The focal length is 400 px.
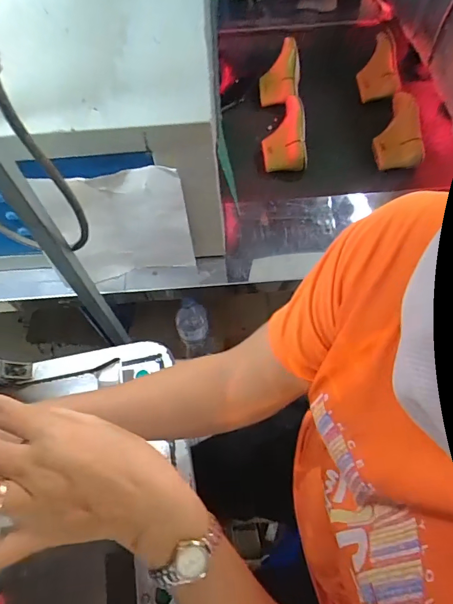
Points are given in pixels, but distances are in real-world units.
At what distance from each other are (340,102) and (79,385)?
108.3 cm

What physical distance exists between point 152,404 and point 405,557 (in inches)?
10.49

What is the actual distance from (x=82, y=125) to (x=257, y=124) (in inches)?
25.89

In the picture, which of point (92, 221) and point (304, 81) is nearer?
point (92, 221)

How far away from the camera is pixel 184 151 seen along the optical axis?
25.17 inches

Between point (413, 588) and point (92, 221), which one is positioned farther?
point (92, 221)

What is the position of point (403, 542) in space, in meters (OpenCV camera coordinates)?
(0.135, 0.183, 0.304)

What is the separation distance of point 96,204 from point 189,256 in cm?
23.2

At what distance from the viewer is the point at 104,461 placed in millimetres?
251

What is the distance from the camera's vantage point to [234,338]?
5.212 ft

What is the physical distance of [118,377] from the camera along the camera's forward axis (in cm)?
65.8

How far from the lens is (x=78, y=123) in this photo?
0.59 m

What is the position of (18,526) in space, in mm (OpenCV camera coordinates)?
(-118, 128, 227)

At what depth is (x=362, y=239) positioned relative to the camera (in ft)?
1.05

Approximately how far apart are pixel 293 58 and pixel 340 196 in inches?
20.42

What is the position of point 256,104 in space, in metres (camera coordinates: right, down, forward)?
(0.086, -0.565, 1.141)

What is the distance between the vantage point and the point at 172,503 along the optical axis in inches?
10.36

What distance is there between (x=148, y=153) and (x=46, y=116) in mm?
153

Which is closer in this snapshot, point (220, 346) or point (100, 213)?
point (100, 213)

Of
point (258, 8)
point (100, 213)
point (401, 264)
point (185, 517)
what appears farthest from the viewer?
point (258, 8)

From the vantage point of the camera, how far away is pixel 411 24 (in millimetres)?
1067

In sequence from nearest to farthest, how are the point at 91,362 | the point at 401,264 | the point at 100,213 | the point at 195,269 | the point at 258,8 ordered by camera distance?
1. the point at 401,264
2. the point at 91,362
3. the point at 100,213
4. the point at 195,269
5. the point at 258,8

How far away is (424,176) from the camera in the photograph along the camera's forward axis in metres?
0.98
